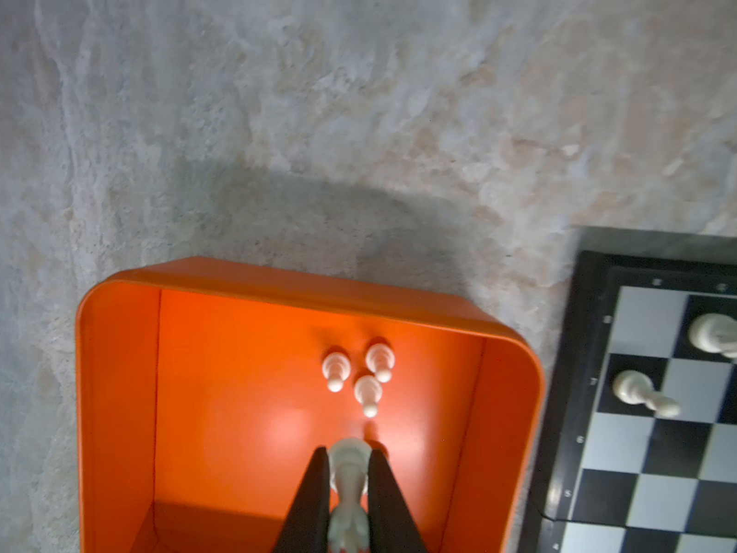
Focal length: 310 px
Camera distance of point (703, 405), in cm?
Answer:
17.7 centimeters
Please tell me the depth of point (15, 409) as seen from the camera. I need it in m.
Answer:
0.174 meters
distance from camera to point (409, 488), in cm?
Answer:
19.0 centimeters
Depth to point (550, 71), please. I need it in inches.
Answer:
6.5 inches
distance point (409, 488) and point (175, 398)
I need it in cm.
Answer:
15.0 centimeters
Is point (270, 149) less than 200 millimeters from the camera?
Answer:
Yes
